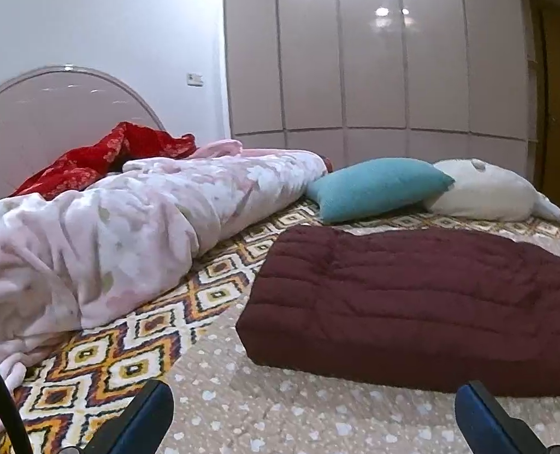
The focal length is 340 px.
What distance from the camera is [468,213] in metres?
0.919

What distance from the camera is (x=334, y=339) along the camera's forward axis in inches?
14.11

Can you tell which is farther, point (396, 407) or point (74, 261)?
point (74, 261)

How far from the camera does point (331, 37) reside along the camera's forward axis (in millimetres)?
2014

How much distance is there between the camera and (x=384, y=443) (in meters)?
0.271

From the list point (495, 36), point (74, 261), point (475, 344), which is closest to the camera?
point (475, 344)

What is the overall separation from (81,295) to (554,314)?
75.7 centimetres

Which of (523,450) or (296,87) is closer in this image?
(523,450)

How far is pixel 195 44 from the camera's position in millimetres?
1998

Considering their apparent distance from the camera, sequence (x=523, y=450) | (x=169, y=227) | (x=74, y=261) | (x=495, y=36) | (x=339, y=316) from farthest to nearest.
(x=495, y=36)
(x=169, y=227)
(x=74, y=261)
(x=339, y=316)
(x=523, y=450)

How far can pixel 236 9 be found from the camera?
7.073ft

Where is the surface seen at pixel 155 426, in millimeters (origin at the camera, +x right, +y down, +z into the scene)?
(-42, 61, 88)

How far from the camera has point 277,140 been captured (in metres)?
2.400

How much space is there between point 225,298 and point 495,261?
0.475 metres

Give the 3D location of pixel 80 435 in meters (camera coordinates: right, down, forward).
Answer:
(-0.259, 0.239, 0.303)

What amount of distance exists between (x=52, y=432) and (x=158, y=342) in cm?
23.1

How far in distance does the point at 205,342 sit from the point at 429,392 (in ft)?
1.051

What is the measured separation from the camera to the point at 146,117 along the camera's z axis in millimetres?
1567

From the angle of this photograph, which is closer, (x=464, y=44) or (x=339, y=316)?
(x=339, y=316)

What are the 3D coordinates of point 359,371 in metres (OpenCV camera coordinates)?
(0.090, 0.164, 0.350)

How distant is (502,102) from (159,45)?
2.121 meters

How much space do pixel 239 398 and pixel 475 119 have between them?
86.67 inches

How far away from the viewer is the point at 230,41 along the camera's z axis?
2256 mm
